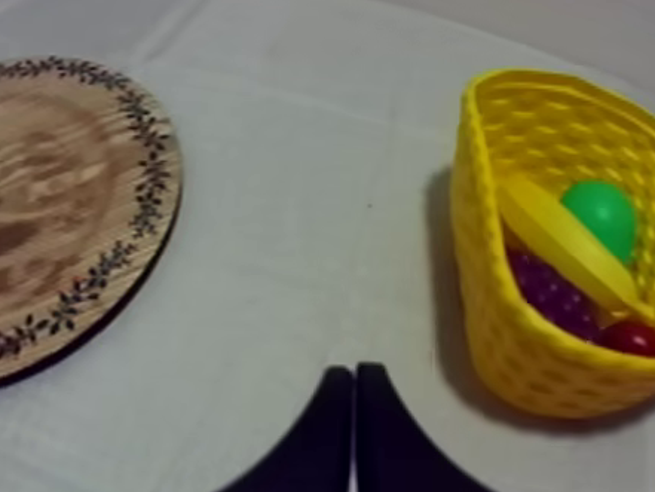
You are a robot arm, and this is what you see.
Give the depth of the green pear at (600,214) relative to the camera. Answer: approx. 36.2 cm
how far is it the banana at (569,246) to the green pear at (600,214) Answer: approx. 4.8 cm
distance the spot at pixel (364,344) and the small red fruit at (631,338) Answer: approx. 15.5 cm
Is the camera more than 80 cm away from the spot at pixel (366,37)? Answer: nope
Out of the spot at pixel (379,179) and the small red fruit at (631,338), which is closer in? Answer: the small red fruit at (631,338)
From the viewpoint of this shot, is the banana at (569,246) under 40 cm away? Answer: yep
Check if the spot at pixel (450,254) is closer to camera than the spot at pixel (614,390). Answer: nope
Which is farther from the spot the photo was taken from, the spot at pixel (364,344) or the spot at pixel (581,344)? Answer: the spot at pixel (364,344)
